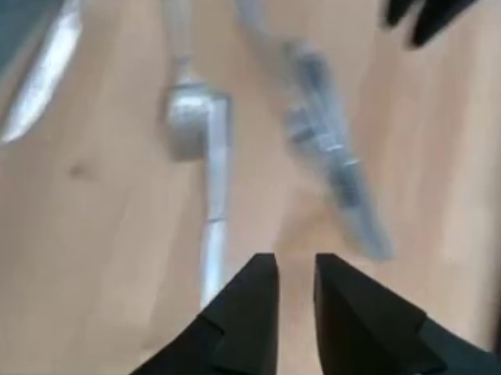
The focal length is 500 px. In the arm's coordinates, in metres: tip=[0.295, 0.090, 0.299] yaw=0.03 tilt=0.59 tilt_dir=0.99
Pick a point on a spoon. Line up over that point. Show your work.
Spoon: pixel (194, 127)
Going straight down, the gripper lands at: (119, 258)
Gap right in the image: about 0.059 m
Gap up in the image: about 0.109 m
Image right, in the arm's axes = (cos(yaw), sin(yaw)) = (cos(0.03), sin(0.03)) = (1.000, 0.030)
Image up, in the arm's axes = (-sin(yaw), cos(yaw)) = (-0.030, 1.000)
Move = gap right * image right + gap up * image up = 0.059 * (1.000, 0.030) + 0.109 * (-0.030, 1.000) = (0.056, 0.111) m
New position = tip + move = (0.295, 0.090) + (0.056, 0.111) = (0.351, 0.201) m
Length of the move = sqrt(0.056^2 + 0.111^2) = 0.124 m
Lined up before moving (within 0.02 m)? 0.124 >= 0.02, so no
